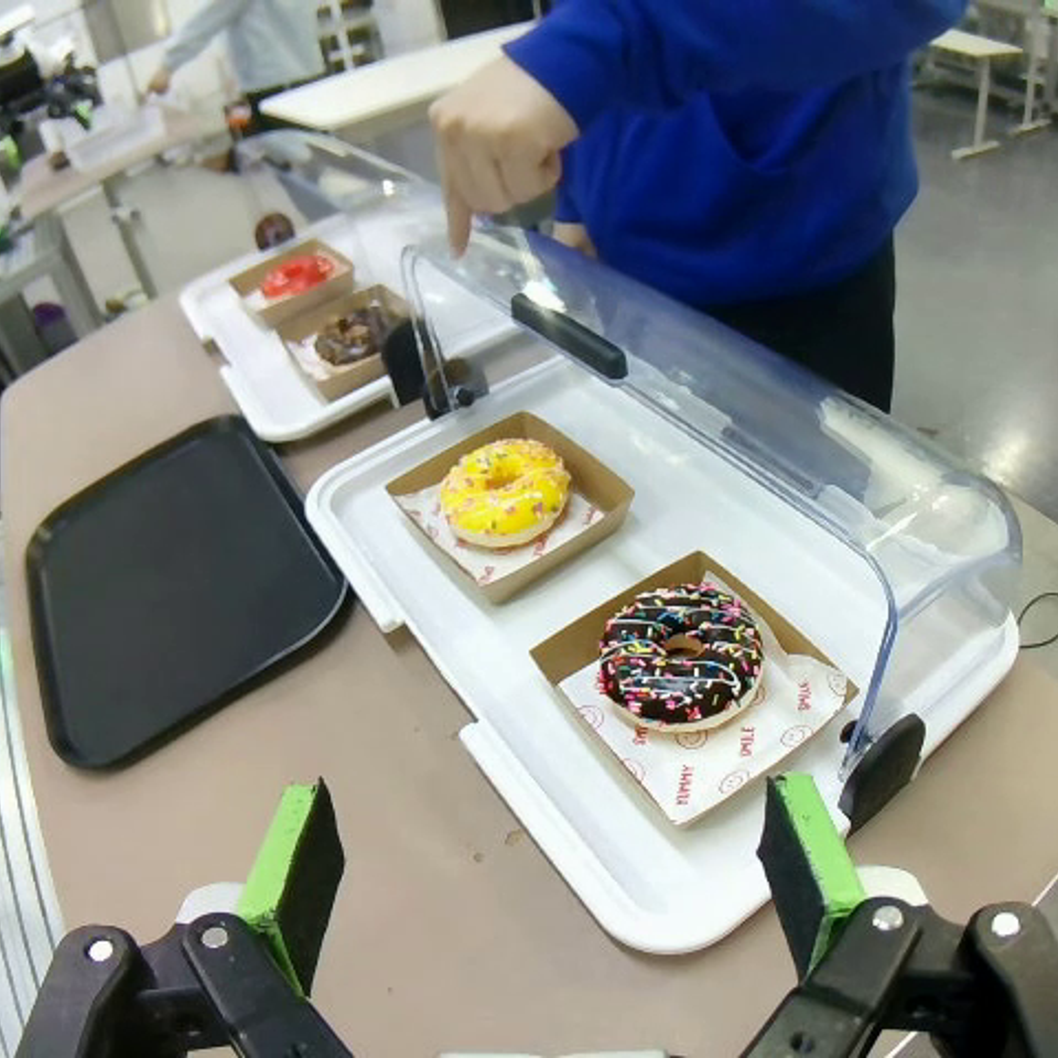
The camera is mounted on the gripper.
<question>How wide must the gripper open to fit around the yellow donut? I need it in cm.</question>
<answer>My estimate is 9.0 centimeters.</answer>
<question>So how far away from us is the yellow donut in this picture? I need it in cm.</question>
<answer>It's about 55.4 centimeters away.</answer>
